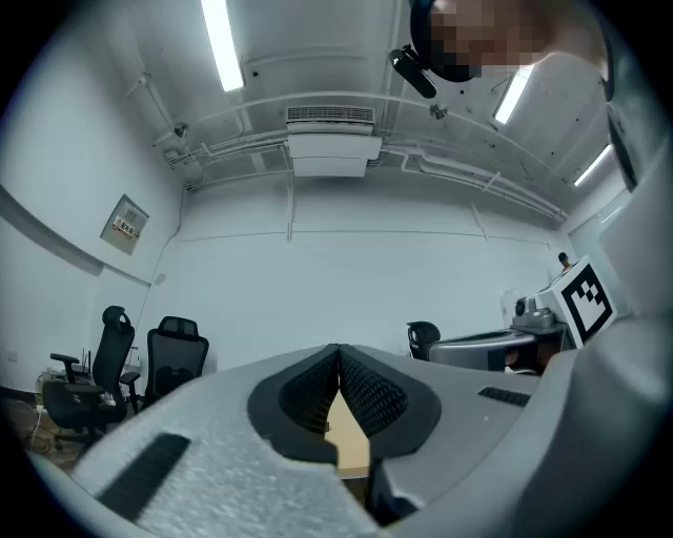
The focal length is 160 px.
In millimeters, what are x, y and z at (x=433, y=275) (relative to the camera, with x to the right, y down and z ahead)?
(1031, 95, 1512)

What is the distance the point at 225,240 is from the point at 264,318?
108.6 cm

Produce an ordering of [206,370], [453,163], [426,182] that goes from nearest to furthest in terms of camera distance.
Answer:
[206,370] → [453,163] → [426,182]

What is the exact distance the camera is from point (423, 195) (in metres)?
1.96

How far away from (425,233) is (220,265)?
93.49 inches

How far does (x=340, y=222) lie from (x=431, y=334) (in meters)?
1.40

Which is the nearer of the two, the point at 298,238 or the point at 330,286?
the point at 330,286

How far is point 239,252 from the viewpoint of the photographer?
160.0 cm

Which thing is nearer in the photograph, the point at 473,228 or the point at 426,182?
the point at 473,228

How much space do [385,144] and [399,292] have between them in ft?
5.35

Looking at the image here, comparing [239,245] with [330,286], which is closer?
[330,286]

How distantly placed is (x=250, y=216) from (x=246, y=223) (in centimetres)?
10.0

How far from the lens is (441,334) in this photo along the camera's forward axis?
1281 millimetres

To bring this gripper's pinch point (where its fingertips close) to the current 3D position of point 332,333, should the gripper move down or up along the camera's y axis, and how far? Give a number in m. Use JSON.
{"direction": "down", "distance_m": 0.525}

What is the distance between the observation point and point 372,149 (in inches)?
58.24

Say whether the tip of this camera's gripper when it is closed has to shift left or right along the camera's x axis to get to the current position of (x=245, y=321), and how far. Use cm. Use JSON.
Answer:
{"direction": "left", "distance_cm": 84.9}

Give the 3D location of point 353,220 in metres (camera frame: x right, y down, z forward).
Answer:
(0.210, -0.535, 1.767)

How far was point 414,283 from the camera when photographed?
1483 millimetres

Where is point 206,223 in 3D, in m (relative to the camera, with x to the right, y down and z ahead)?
(-1.745, -0.592, 1.771)

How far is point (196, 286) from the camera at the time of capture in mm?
1445

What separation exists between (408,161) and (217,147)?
243.2cm

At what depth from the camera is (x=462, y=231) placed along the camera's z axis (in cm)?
174.1

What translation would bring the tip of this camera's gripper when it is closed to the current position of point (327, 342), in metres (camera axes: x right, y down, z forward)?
(-0.075, 0.592, 1.172)

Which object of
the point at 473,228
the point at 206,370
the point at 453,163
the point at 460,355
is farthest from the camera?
the point at 473,228

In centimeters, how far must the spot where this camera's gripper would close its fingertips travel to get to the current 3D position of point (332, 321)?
131.2

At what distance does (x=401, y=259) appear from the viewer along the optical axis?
1.58 meters

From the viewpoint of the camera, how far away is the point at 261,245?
163.4 cm
